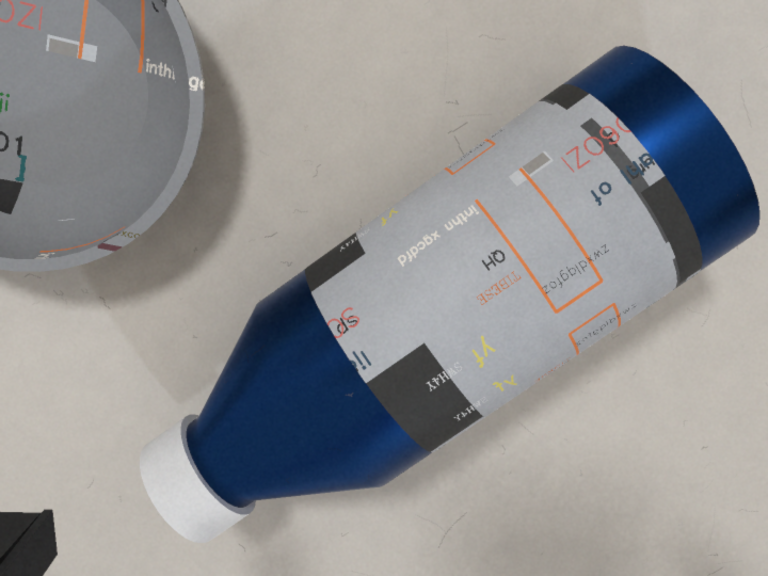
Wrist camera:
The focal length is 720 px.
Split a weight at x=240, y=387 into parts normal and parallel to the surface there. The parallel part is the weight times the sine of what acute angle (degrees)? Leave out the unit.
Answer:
56
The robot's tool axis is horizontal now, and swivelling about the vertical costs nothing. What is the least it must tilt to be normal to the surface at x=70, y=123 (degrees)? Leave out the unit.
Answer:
90
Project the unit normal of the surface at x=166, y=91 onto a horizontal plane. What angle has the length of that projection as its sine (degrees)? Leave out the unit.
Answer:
43
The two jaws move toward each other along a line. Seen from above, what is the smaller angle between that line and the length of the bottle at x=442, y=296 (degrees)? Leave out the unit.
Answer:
37
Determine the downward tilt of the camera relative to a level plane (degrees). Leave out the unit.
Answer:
73
